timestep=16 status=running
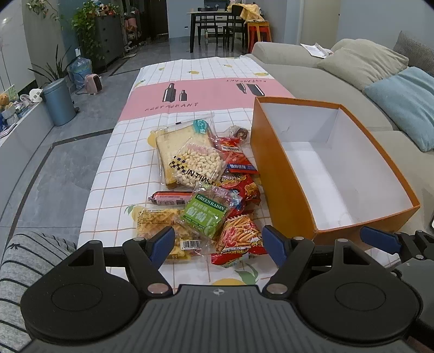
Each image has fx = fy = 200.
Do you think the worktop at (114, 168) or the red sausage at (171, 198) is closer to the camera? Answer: the red sausage
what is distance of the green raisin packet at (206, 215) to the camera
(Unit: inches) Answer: ~10.4 inches
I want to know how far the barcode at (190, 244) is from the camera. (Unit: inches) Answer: ~10.3 inches
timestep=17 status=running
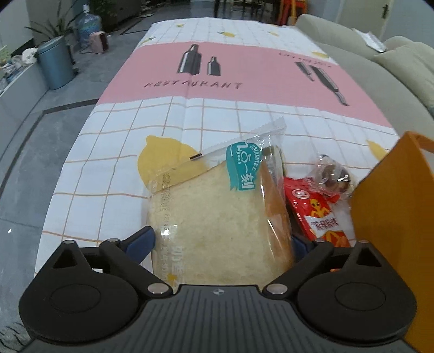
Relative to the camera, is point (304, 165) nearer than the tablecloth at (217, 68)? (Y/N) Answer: Y
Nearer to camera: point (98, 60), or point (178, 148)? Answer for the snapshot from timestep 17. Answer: point (178, 148)
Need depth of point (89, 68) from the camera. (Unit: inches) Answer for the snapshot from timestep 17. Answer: ~47.9 inches
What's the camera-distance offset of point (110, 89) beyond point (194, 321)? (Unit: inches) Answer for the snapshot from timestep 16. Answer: ~70.4 inches
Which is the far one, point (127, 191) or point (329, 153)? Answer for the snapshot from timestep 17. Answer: point (329, 153)
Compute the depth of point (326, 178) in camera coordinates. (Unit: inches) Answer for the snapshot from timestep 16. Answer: ~14.8 inches
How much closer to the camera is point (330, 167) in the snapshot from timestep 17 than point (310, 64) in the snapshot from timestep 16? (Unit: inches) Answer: 32.0 inches
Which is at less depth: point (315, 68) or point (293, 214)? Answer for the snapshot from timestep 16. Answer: point (293, 214)
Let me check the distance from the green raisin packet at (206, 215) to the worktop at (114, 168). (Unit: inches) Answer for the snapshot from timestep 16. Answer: ~10.1 inches
